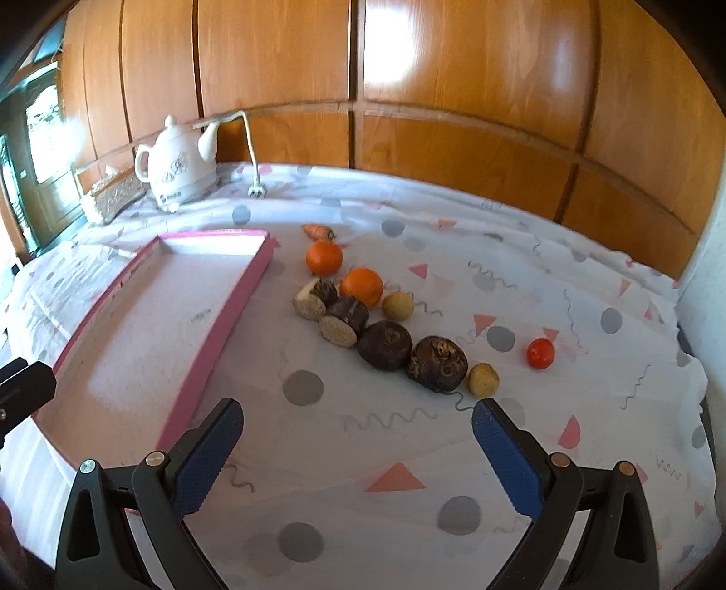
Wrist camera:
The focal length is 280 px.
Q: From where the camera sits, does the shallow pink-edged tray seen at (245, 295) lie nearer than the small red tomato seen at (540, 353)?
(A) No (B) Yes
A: (A)
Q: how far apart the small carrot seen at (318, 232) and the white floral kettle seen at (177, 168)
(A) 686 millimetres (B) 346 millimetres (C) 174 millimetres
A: (B)
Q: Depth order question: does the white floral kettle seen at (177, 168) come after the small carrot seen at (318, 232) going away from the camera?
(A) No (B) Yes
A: (B)
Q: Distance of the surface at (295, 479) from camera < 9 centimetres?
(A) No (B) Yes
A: (A)
